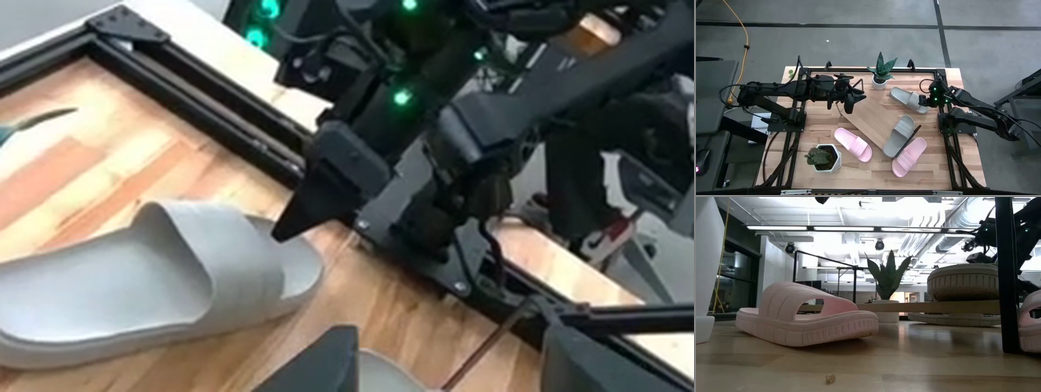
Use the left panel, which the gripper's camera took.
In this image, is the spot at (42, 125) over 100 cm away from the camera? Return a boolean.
false
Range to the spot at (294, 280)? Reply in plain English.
It's 55.3 cm away.
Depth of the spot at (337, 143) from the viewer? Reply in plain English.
The camera is 49.7 cm from the spot at (337, 143).
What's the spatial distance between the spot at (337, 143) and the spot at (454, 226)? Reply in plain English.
roughly 20.0 cm
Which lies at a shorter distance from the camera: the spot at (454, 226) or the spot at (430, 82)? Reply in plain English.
The spot at (430, 82) is closest.
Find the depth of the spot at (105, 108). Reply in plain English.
66.4 cm, roughly.
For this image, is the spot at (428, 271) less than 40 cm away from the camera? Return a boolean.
false
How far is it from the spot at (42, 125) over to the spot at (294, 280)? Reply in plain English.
About 25.6 cm, straight-line.
